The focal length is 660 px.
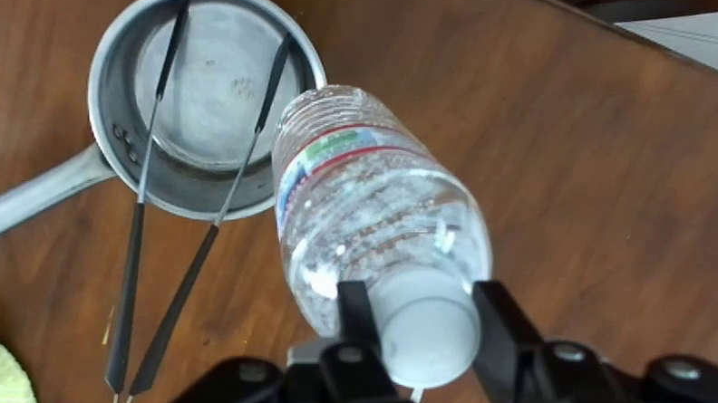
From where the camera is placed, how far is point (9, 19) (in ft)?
1.53

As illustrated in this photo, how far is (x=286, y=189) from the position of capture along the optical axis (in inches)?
8.55

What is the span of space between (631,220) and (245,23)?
14.25 inches

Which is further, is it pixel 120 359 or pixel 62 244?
pixel 62 244

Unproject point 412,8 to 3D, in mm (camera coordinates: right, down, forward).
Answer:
(38, -141, 504)

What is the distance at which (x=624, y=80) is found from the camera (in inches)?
21.48

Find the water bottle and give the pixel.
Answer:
(373, 202)

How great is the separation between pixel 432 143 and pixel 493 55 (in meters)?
0.08

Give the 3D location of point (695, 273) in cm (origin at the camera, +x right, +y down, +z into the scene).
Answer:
(29.8, 6.6, 61.8)

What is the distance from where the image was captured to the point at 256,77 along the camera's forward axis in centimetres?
50.0

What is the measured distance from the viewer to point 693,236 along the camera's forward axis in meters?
0.60

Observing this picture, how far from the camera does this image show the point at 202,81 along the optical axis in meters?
0.49

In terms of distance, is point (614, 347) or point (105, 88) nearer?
point (105, 88)

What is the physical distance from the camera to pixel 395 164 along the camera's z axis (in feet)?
0.64

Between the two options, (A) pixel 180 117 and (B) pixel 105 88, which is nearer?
(B) pixel 105 88

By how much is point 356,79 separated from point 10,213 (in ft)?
0.87

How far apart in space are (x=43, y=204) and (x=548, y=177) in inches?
15.38

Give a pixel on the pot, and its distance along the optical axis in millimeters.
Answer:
(212, 94), 499 millimeters

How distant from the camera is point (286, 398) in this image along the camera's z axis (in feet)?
0.39
